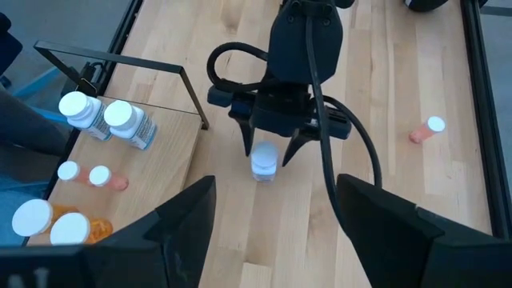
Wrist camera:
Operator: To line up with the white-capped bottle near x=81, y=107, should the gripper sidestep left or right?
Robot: Left.
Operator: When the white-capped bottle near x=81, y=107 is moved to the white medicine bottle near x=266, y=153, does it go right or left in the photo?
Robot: Right.
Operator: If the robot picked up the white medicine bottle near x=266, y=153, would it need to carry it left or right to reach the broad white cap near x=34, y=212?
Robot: Left.
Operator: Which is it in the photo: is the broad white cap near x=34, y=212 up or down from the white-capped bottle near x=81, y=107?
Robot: Down.
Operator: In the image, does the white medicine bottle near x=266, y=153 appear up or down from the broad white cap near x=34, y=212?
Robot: Up.
